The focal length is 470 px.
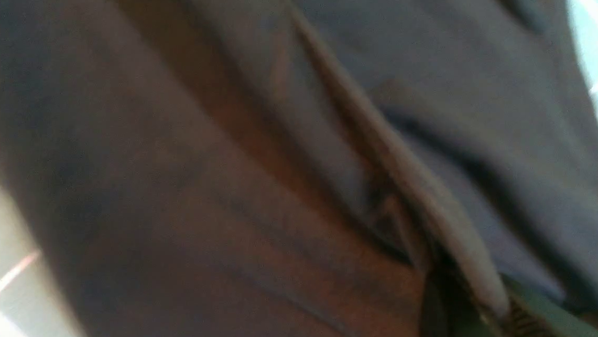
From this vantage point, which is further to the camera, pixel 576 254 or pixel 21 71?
pixel 576 254

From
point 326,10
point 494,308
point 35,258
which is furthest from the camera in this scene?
point 326,10

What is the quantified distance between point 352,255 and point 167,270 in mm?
81

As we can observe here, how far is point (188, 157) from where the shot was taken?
0.205m

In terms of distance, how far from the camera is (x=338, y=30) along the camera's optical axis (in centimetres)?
22.8

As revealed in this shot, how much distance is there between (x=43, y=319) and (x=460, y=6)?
24.1cm

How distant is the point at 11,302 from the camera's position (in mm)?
186

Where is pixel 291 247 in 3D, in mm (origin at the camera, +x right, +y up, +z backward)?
(-3, -35, -209)

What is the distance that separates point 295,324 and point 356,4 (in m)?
0.151

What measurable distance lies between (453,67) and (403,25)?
0.033 meters

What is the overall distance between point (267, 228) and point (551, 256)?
0.489 ft

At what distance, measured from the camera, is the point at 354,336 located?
0.692ft

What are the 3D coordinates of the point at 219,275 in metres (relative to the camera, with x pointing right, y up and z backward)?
(-0.034, -0.045, -0.200)

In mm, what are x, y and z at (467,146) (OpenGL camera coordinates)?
(82, 11, -234)

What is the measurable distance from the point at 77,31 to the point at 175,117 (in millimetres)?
52

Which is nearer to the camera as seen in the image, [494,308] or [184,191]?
[494,308]

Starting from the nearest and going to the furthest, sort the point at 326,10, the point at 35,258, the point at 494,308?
the point at 494,308, the point at 35,258, the point at 326,10

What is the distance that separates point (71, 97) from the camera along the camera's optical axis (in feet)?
0.641

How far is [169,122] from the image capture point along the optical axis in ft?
0.671

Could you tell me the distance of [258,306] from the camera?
0.203 meters

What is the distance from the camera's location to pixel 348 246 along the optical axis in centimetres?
21.5

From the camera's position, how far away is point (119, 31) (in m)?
0.204
